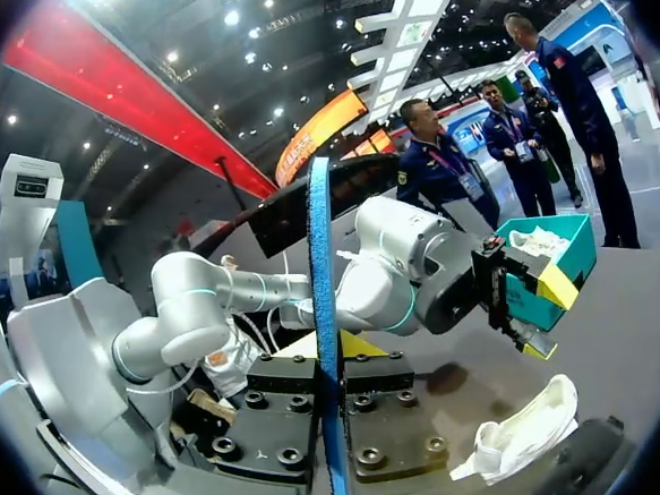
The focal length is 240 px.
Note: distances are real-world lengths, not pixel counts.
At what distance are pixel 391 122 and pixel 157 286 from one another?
7.59m

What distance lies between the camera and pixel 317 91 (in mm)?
5667

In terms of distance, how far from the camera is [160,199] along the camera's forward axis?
5.62 m

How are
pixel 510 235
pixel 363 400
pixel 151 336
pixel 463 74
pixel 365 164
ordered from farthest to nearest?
pixel 463 74 → pixel 365 164 → pixel 510 235 → pixel 151 336 → pixel 363 400

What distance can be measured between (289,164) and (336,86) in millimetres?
2770

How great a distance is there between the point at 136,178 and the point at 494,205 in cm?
771.7

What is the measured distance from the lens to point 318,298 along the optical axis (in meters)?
0.09

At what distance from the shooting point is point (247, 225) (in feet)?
9.01

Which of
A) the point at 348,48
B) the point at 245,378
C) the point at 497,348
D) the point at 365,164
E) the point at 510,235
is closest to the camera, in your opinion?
the point at 497,348

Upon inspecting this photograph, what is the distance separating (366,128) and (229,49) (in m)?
4.49

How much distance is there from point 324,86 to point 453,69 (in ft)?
15.08

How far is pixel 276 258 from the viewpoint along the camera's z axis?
2706mm

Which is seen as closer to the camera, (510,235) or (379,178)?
(510,235)

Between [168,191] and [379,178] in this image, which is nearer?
[379,178]

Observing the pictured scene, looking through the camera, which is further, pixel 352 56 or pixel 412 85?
pixel 412 85

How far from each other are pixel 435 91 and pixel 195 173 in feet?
26.05

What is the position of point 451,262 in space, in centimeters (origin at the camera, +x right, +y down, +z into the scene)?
(13.3, 1.6, 24.0)

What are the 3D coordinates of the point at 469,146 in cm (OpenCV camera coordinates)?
(419.3, -302.2, 589.6)

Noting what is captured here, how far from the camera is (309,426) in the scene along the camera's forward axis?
59 mm

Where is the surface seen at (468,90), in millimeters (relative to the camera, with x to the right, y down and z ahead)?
(4675, -5304, 5823)

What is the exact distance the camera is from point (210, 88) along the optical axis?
408.6 cm

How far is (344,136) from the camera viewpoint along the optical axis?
6519mm

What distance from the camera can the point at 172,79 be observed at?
331.4 centimetres
